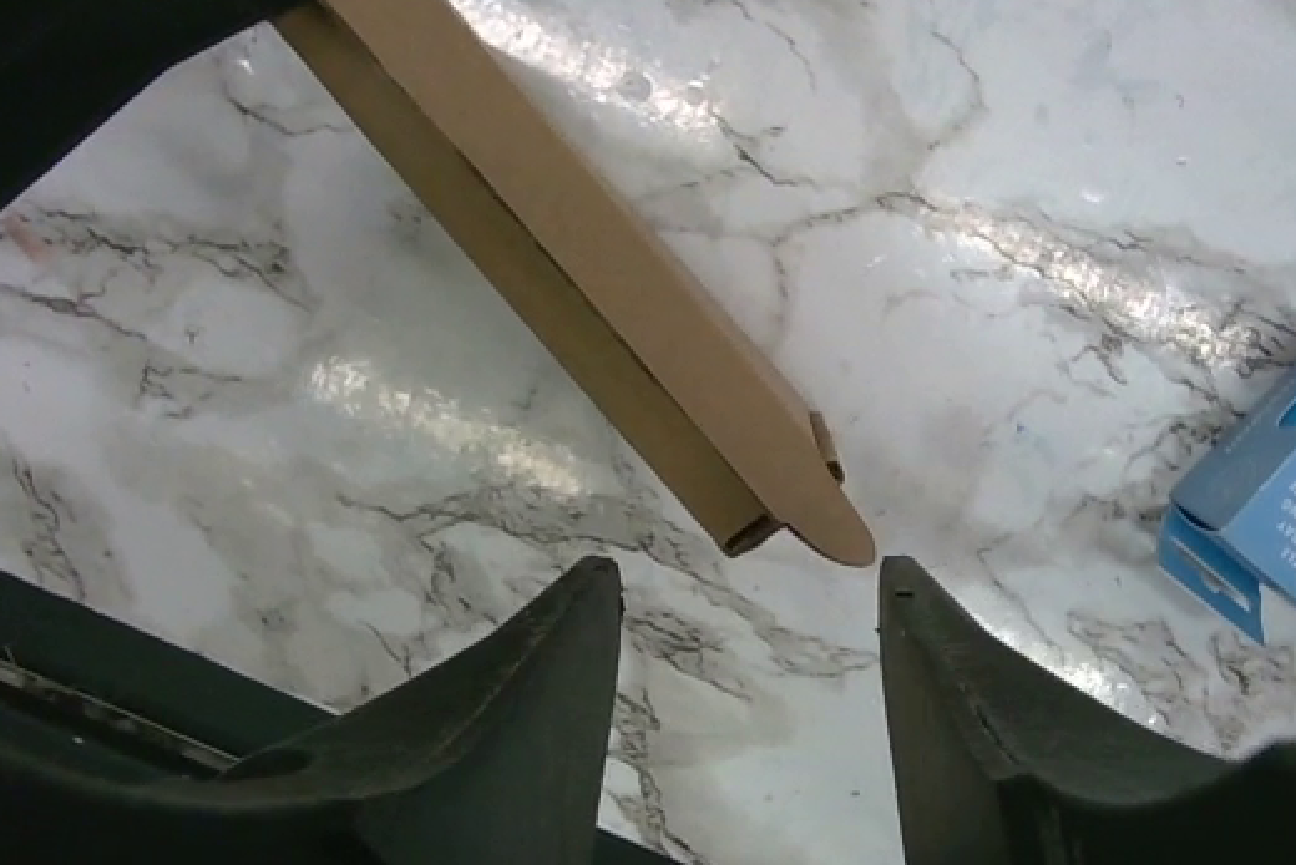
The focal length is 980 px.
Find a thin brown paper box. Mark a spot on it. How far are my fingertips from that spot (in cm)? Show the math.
Where the fingertips would meet: pixel (746, 581), depth ≈ 14.9 cm
Thin brown paper box: pixel (621, 315), depth ≈ 16.2 cm
Forward = object depth − fingertip depth = 16.2 − 14.9 = 1.3 cm
Right of the fingertips ≈ -2.1 cm
Down from the fingertips ≈ -4.2 cm
Distance = √(forward² + right² + down²) = √(1.3² + (-2.1)² + (-4.2)²) = 4.9 cm
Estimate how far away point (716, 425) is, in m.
0.167
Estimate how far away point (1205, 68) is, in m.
0.248
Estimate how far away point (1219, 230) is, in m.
0.255
